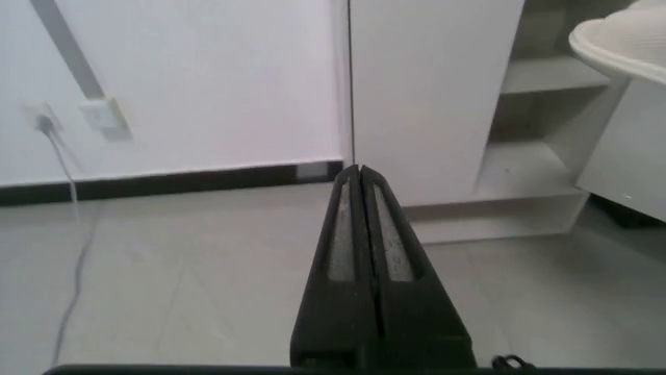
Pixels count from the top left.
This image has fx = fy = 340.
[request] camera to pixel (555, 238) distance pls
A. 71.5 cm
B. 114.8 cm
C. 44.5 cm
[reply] A.
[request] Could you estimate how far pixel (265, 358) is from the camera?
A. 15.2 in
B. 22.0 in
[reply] B.
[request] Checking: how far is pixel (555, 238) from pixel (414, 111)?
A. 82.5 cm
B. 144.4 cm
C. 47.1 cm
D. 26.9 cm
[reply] C.
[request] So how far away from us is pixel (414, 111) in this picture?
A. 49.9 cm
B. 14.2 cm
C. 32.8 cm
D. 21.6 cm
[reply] A.
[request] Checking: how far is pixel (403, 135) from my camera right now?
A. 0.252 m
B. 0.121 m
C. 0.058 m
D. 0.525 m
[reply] D.
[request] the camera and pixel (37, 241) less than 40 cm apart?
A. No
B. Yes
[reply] A.
